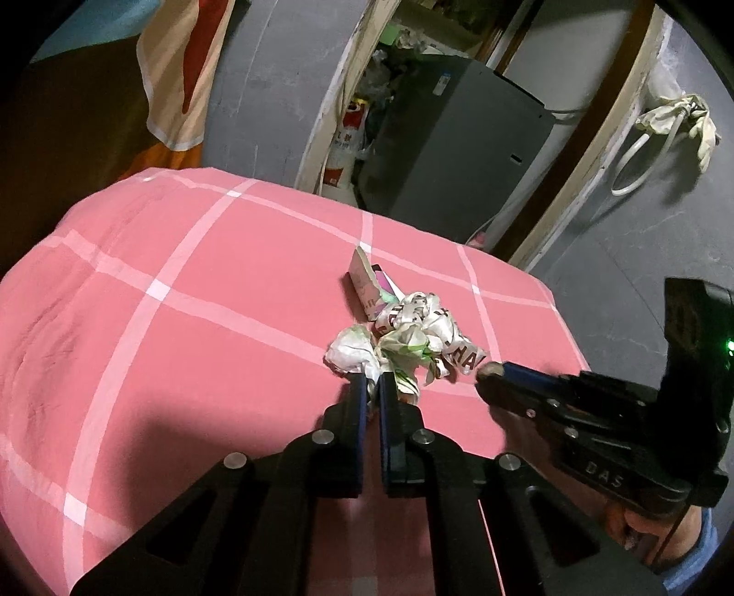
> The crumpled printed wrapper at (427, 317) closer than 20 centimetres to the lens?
Yes
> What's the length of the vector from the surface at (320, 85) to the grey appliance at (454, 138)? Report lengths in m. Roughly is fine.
The distance is about 0.60 metres.
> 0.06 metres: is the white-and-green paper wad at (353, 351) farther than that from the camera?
Yes
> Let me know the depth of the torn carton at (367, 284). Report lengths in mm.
The camera is 151 millimetres from the torn carton at (367, 284).
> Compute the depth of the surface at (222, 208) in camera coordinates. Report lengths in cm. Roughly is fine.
Around 15 centimetres.
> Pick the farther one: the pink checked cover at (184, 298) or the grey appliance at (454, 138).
The grey appliance is further.
